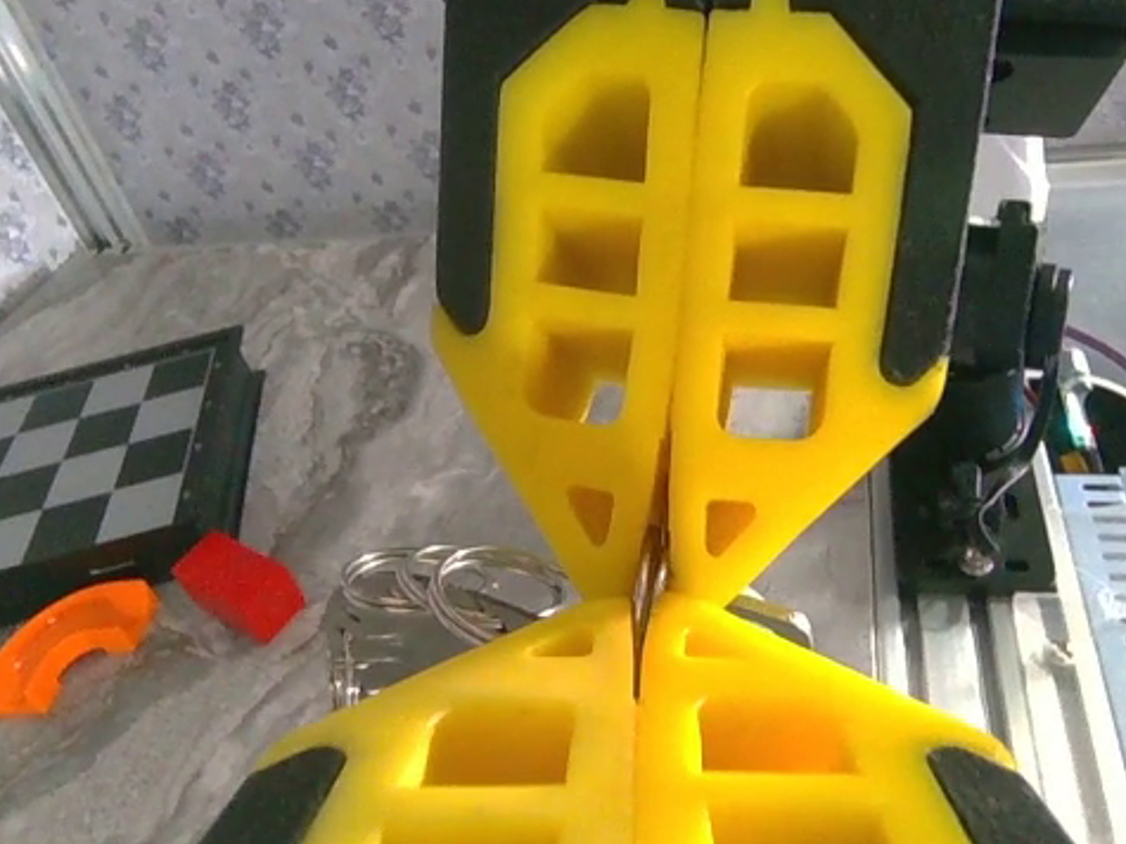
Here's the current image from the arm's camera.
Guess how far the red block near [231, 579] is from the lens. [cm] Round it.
47 cm.
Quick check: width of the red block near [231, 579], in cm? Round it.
4 cm.
